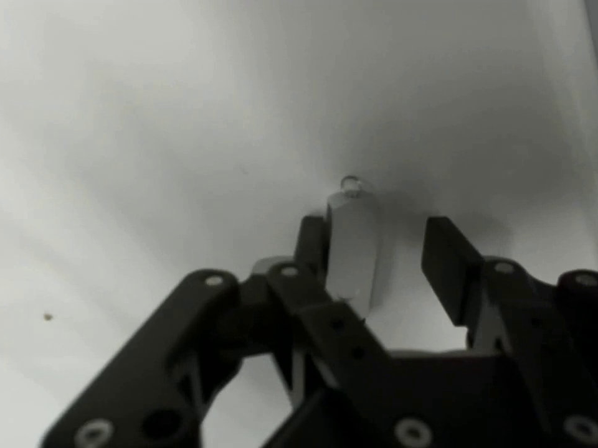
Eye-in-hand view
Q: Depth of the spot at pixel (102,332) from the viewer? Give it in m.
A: 0.180 m.
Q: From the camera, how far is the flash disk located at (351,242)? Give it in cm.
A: 16.8 cm.
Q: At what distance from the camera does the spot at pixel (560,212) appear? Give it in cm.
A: 18.1 cm.
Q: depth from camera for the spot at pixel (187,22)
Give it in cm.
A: 13.8 cm.
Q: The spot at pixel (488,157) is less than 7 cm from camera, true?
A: Nope.
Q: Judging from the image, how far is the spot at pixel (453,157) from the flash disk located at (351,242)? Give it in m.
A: 0.048 m.
